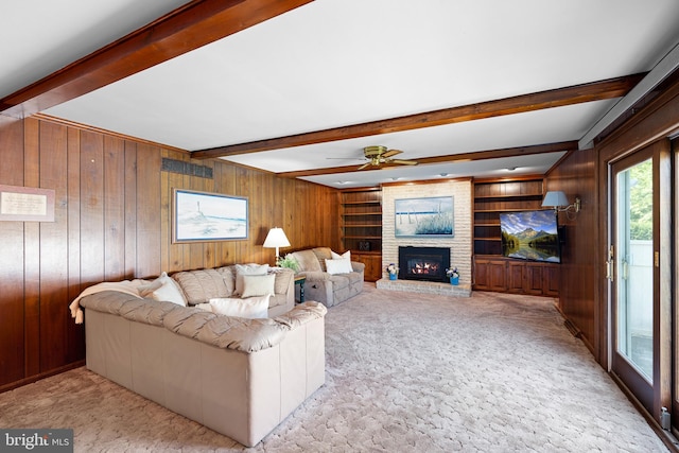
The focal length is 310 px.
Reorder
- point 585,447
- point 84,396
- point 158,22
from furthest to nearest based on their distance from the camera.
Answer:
point 84,396
point 585,447
point 158,22

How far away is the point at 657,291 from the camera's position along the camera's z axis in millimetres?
2117

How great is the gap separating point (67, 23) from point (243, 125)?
1637mm

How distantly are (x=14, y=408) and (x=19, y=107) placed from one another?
2.35 meters

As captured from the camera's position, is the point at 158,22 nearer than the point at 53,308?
Yes

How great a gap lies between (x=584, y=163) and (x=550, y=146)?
0.46 m

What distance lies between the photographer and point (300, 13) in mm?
1462

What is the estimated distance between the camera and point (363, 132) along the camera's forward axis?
311 centimetres

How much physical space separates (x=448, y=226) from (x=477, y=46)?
522 cm

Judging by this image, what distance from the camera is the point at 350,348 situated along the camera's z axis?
3.47 m

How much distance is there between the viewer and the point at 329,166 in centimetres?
518

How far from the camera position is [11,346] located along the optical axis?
8.76 feet

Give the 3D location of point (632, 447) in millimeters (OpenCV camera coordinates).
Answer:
(1840, 1384, 1915)

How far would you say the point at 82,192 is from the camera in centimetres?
310

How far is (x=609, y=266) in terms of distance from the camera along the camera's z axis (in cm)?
284

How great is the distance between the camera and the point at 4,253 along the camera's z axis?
8.62ft

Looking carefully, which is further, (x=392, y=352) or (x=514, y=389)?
(x=392, y=352)

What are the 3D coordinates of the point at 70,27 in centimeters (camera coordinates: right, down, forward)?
(-138, -102, 157)

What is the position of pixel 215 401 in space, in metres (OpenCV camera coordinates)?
(-0.81, 1.15, 2.01)

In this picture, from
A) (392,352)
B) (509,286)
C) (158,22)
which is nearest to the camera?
(158,22)

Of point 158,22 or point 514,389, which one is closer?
point 158,22

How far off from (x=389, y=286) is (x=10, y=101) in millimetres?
6172

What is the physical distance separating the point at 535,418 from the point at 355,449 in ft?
4.42
